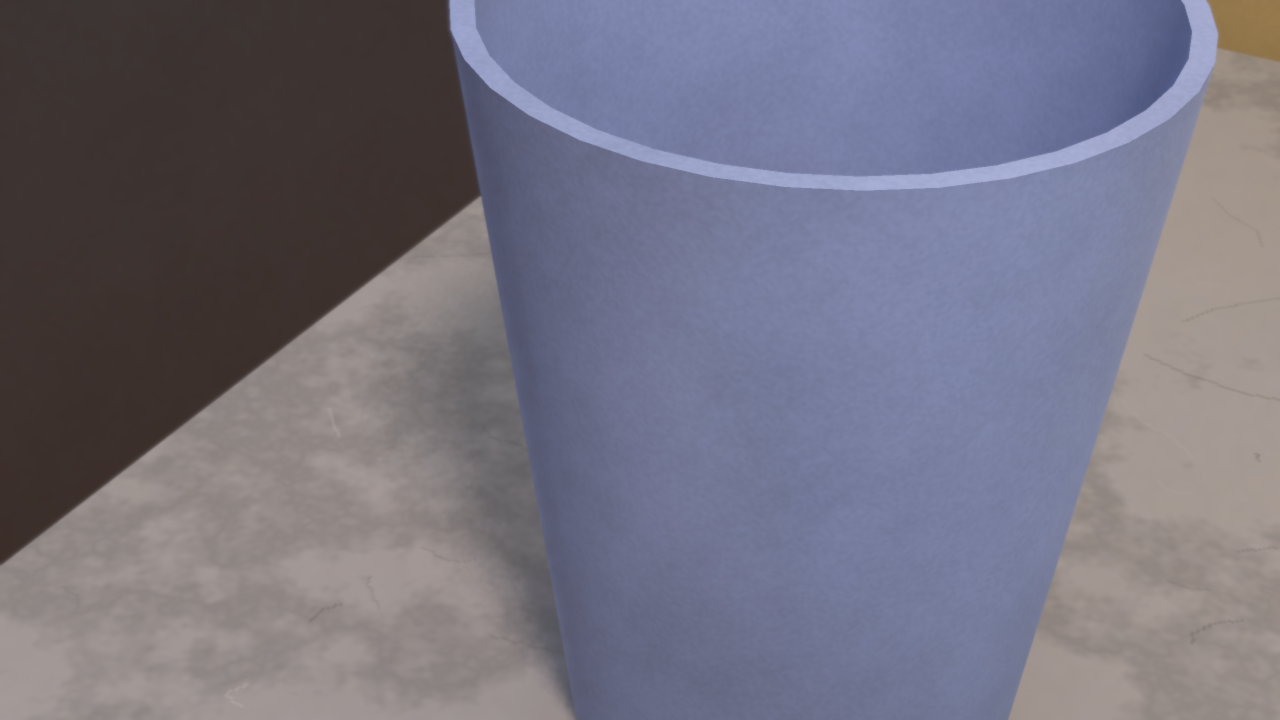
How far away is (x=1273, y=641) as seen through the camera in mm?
336

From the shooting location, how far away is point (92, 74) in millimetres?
686

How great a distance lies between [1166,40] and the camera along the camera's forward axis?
27.1 cm

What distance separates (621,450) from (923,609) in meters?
0.043

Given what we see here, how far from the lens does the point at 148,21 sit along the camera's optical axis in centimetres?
70.2

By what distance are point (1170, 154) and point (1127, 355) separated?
0.157 metres

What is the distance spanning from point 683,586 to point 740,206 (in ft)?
0.199

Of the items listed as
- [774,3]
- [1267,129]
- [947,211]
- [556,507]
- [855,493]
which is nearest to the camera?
[947,211]

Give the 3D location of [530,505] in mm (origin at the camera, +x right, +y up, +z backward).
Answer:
(-18, -24, -363)

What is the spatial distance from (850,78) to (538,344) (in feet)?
0.243

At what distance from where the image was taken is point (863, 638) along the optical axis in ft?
0.898

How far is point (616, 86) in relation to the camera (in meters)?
0.305

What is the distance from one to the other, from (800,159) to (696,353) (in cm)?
8.1

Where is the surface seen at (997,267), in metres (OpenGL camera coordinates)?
(0.039, 0.010, -0.238)

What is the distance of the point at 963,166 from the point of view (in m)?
0.312

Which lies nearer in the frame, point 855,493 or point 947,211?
point 947,211

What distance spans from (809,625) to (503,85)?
77 mm

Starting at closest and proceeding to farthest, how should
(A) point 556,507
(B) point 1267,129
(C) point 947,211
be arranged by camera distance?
(C) point 947,211 → (A) point 556,507 → (B) point 1267,129

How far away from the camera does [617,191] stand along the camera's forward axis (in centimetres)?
23.8

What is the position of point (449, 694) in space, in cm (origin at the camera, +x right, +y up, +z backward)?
(-2.8, -4.9, -32.5)

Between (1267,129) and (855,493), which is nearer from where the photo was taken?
(855,493)

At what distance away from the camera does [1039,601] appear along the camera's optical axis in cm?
29.4
